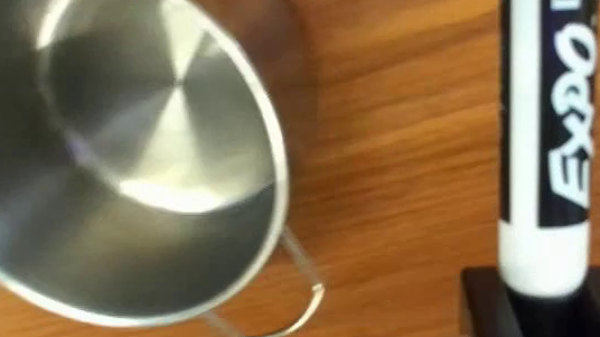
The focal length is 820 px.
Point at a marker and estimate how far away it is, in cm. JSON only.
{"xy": [543, 137], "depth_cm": 14.1}
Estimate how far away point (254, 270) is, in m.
0.205
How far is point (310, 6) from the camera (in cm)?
24.7
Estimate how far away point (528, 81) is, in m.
0.138
